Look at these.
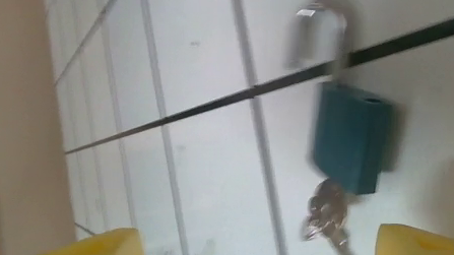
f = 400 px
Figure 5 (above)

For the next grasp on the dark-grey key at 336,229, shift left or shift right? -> Right
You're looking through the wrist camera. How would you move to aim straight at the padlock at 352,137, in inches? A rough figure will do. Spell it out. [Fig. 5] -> One inch right and one inch up
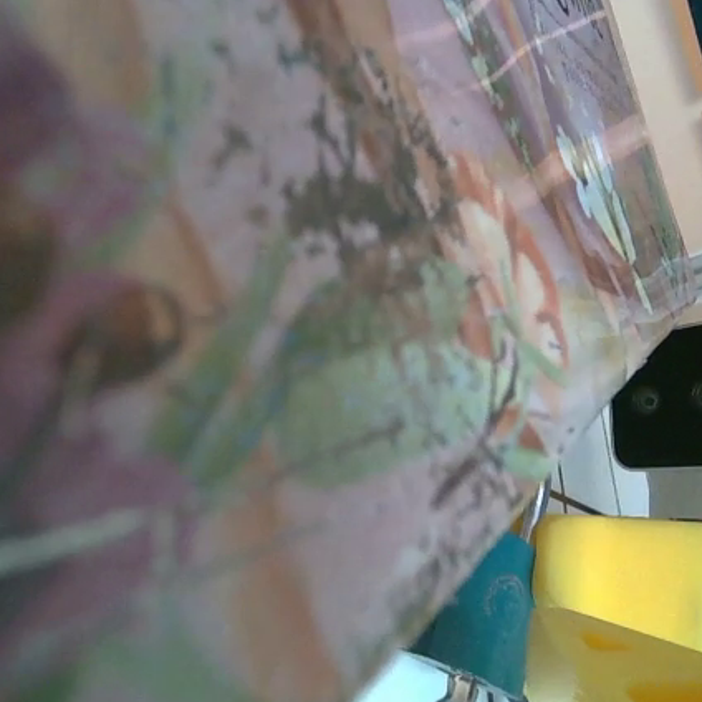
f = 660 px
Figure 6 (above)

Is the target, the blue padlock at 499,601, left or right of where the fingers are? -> Right
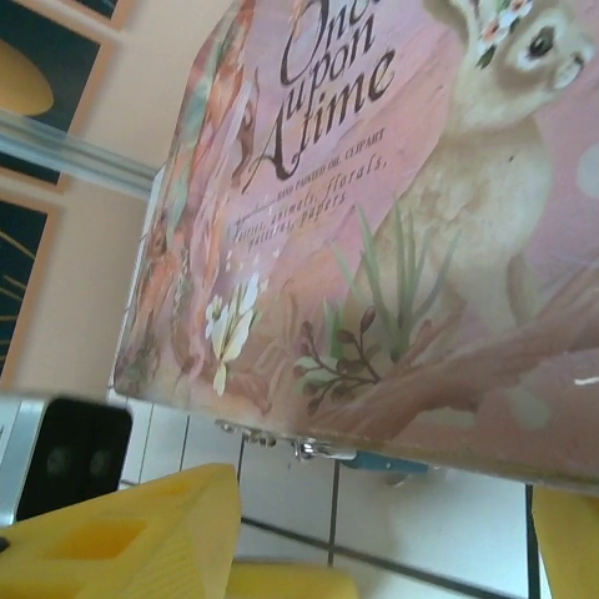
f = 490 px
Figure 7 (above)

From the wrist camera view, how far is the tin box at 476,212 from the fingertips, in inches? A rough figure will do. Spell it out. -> Two inches
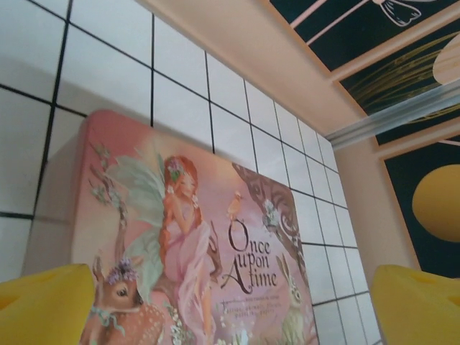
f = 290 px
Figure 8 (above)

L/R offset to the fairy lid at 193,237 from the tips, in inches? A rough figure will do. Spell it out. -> One inch left
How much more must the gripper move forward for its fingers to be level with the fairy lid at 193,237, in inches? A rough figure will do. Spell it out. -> Four inches
